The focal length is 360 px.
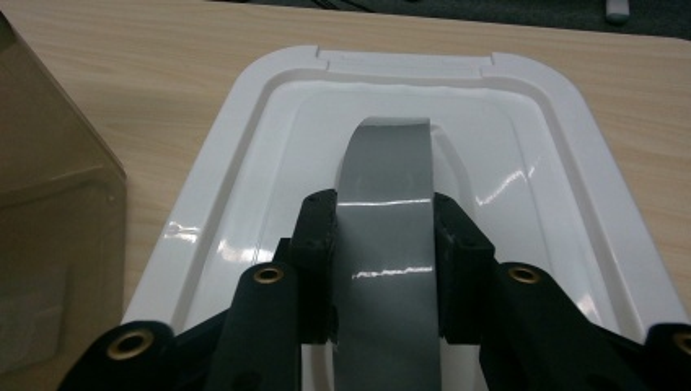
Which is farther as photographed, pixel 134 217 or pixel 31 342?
pixel 134 217

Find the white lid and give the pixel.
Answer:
(245, 139)

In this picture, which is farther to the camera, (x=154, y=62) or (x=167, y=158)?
(x=154, y=62)

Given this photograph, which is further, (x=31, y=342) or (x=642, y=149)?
(x=642, y=149)

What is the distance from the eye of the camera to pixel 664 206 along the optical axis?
0.195m

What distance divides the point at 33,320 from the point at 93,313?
3.2cm

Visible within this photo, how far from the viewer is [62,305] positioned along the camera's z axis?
0.616ft

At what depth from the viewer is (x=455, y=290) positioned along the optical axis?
70 mm

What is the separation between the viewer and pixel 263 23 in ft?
1.059

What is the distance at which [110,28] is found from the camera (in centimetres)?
33.7

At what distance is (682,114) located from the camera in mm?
229

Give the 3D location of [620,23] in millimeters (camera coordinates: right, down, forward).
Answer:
(1023, -638, 1308)

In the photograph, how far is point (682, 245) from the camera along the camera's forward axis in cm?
18.2

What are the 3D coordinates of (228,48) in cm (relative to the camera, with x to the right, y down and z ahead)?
(-10.0, -12.7, 30.5)

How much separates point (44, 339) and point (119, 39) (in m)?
0.268

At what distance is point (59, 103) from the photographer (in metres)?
0.184

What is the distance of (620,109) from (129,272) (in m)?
0.322
